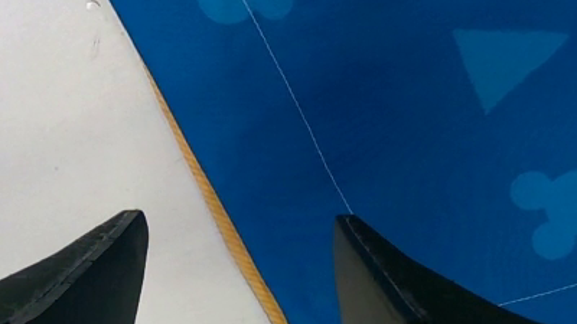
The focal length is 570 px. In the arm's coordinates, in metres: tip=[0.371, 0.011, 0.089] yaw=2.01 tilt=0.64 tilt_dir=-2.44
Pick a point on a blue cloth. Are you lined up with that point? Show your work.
Blue cloth: pixel (472, 38)
Spot straight below the gripper: (279, 159)
Error right in the image ≈ 0.065 m
Error up in the image ≈ 0.048 m
Image right, in the arm's axes = (cos(yaw), sin(yaw)) = (cos(2.01), sin(2.01)) = (-0.425, 0.905)
Image up, in the arm's axes = (-sin(yaw), cos(yaw)) = (-0.905, -0.425)
Move = error right × image right + error up × image up = 0.065 × (-0.425, 0.905) + 0.048 × (-0.905, -0.425) = (-0.071, 0.038) m
New position = tip + move = (0.371, 0.011) + (-0.071, 0.038) = (0.300, 0.049) m
Length of the move = √((-0.071)² + 0.038²) = 0.081 m
Lined up (within 0.02 m)? 0.081 ≥ 0.02, so no
